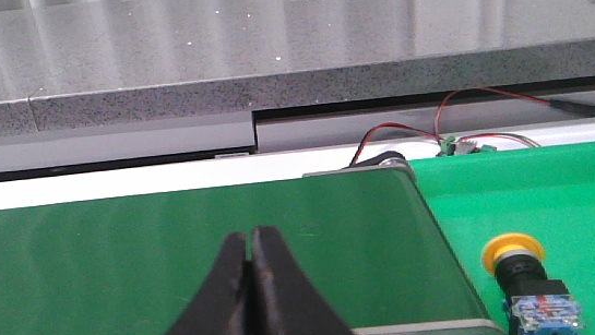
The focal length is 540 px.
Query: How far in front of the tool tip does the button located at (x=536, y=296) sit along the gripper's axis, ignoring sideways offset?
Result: 16.7 centimetres
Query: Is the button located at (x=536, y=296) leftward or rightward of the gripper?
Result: right
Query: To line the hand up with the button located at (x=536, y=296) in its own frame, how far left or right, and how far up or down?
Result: right: 16.7 centimetres and down: 13.6 centimetres
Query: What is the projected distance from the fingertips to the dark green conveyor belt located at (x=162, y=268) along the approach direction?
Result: 17.4 centimetres
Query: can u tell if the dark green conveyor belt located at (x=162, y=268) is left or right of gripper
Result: left
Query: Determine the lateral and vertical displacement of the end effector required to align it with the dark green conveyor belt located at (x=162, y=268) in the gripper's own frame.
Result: left: 5.4 centimetres and down: 12.4 centimetres
